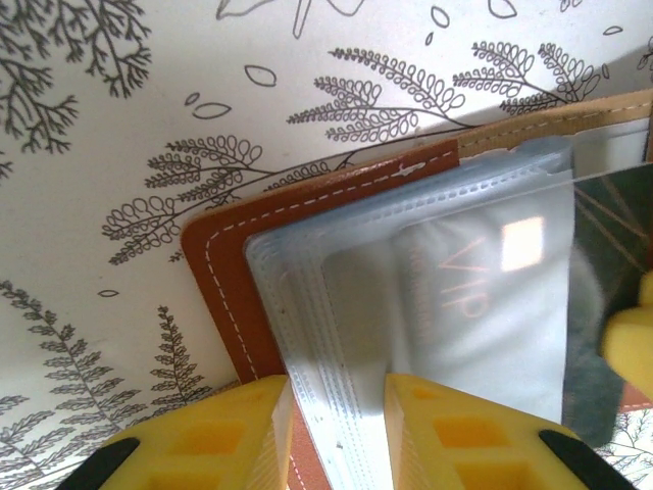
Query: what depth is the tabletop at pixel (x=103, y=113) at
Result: 6.3 cm
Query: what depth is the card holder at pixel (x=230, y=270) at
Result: 7.7 cm
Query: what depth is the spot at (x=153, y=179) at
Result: 6.9 cm
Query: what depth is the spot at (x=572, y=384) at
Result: 11.5 cm
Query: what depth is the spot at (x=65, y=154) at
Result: 6.3 cm
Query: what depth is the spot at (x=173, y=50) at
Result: 6.2 cm
